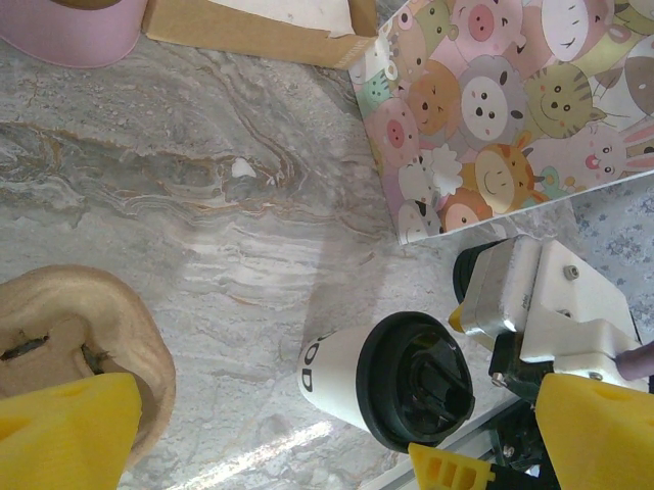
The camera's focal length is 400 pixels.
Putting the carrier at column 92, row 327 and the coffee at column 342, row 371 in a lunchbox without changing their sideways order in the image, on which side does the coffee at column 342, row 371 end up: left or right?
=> right
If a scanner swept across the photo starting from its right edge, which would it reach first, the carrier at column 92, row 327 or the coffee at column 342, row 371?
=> the coffee
